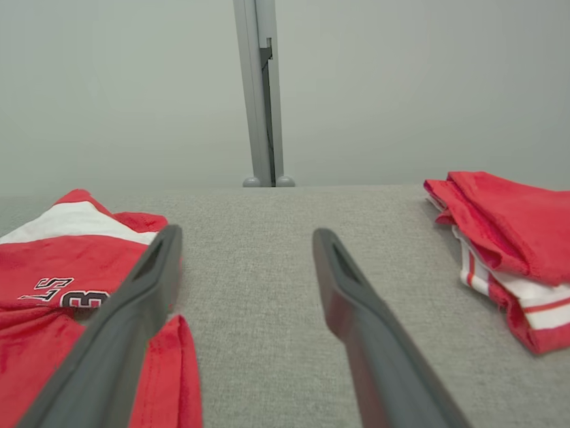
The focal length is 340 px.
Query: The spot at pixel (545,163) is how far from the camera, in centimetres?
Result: Close to 65.6 centimetres.
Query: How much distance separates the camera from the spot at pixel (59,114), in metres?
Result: That's 0.665 metres.
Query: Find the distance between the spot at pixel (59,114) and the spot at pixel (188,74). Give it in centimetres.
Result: Estimated: 31.1 centimetres.
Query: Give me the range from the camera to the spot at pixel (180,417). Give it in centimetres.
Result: Approximately 16.0 centimetres.
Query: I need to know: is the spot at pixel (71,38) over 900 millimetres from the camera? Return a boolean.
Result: False
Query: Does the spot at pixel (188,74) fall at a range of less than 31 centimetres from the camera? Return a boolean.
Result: False
